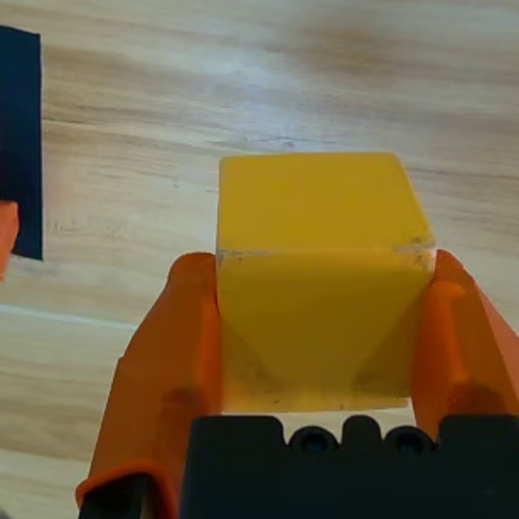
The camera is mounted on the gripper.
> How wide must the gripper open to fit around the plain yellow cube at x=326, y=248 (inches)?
1.6 inches
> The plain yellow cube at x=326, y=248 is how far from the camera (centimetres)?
12.3 centimetres
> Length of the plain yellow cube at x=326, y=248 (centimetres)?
5.6 centimetres
